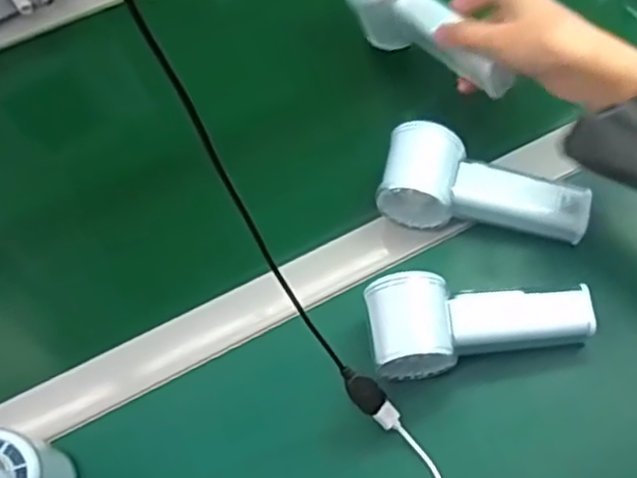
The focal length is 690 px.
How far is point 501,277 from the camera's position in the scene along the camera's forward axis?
19.82 inches

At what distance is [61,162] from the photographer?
832mm

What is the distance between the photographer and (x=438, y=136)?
0.509m

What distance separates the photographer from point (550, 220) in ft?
1.597

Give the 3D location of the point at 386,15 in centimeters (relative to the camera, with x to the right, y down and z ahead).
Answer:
(5.9, -17.0, 56.6)

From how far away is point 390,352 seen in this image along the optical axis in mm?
436

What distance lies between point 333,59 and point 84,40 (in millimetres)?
282

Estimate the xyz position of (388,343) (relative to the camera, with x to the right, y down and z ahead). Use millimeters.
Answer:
(47, 67, 439)

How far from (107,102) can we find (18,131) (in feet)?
0.295

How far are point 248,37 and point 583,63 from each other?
20.83 inches

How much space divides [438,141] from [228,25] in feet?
1.466

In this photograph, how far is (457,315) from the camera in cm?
45.2

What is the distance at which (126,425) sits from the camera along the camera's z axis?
1.642 ft

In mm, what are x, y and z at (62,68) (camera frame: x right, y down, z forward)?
(-232, -155, 755)

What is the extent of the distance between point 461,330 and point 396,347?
0.047 meters

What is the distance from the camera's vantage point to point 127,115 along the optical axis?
81.2cm

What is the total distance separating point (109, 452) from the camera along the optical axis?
1.611 feet
